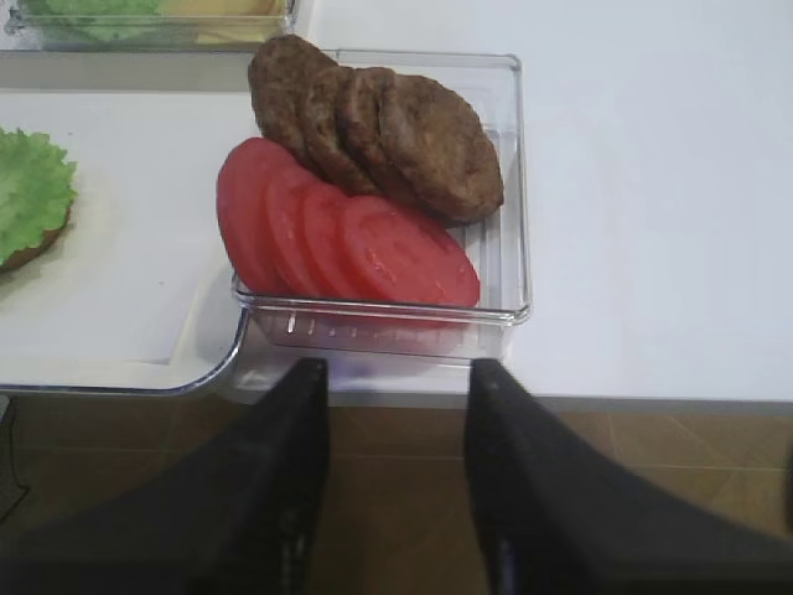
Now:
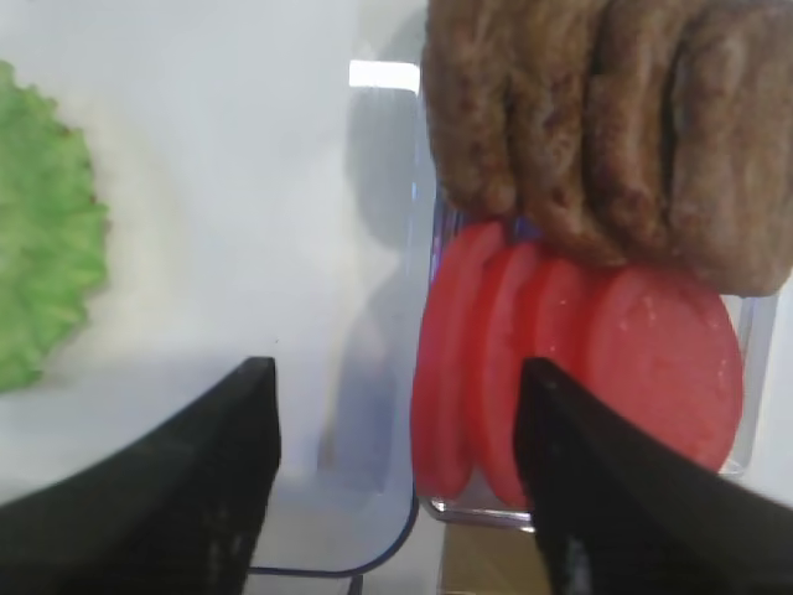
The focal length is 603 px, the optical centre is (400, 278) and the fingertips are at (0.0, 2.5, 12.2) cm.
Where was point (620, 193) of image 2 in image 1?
[350, 126]
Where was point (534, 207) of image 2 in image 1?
[311, 142]
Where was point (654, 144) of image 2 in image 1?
[370, 114]
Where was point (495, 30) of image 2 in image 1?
[284, 63]
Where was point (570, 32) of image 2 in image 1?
[326, 75]
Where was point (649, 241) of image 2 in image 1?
[375, 158]
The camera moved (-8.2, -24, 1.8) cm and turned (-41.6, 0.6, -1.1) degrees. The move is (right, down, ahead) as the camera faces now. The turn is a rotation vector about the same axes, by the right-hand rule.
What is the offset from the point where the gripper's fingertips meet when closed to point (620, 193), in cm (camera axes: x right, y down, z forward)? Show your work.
In image 1: (350, 126)
Lens distortion: small
With the camera's turn undone = (350, 126) rotated by (41.6, -0.6, 1.1) degrees = (316, -611)
Parallax in y = -611 − 193 = -804 px
Pixels from centre = -611 − 278 = -889 px
Depth = (focal length × move down − pixels from centre × move ahead) ÷ parallax = (603 × (-24) − (-889) × 1.8) ÷ (-804) = (-14472 − (-1600.2)) ÷ (-804) = -12871.8 ÷ (-804) = 16.0 cm
Right of the camera = (x − centre x) × depth ÷ focal length = (620 − 400) × 16.0 ÷ 603 = 5.8 cm
Down from the camera = (y − centre y) × depth ÷ focal length = (193 − 278) × 16.0 ÷ 603 = -2.3 cm
Offset = (right, down, depth) − fingertips = (5.8, -2.3, 16.0) − (0.0, 2.5, 12.2) = (5.8, -4.8, 3.8) cm
Would closing now pinch that exact spot? no
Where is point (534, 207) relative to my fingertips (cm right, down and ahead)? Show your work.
In image 1: (311, 142)
Lens distortion: small
With the camera's turn undone = (311, 142) rotated by (41.6, -0.6, 1.1) degrees = (253, -567)
Parallax in y = -567 − 207 = -774 px
Pixels from centre = -567 − 278 = -845 px
Depth = (focal length × move down − pixels from centre × move ahead) ÷ parallax = (603 × (-24) − (-845) × 1.8) ÷ (-774) = (-14472 − (-1521)) ÷ (-774) = -12951 ÷ (-774) = 16.7 cm
Right of the camera = (x − centre x) × depth ÷ focal length = (534 − 400) × 16.7 ÷ 603 = 3.7 cm
Down from the camera = (y − centre y) × depth ÷ focal length = (207 − 278) × 16.7 ÷ 603 = -2.0 cm
Offset = (right, down, depth) − fingertips = (3.7, -2.0, 16.7) − (0.0, 2.5, 12.2) = (3.7, -4.5, 4.5) cm
Would closing now pinch that exact spot? no
